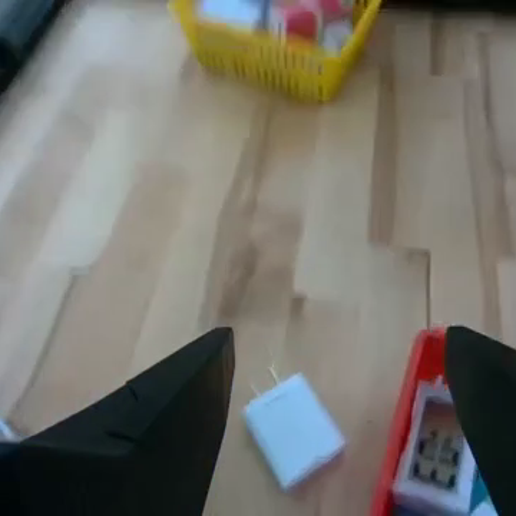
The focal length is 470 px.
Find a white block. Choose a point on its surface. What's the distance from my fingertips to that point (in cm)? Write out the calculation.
Where the fingertips would meet: at (342, 343), depth ≈ 11.0 cm
White block: at (293, 429), depth ≈ 22.8 cm
Forward = object depth - fingertip depth = 22.8 - 11.0 = 11.8 cm
Right of the fingertips ≈ -1.3 cm
Down from the fingertips ≈ 6.3 cm
Total distance = √(forward² + right² + down²) = √(11.8² + (-1.3)² + 6.3²) = 13.4 cm
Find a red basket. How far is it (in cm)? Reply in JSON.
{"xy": [427, 357], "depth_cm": 23.8}
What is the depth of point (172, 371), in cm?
7.9
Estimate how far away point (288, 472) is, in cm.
21.8
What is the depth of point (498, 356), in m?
0.087
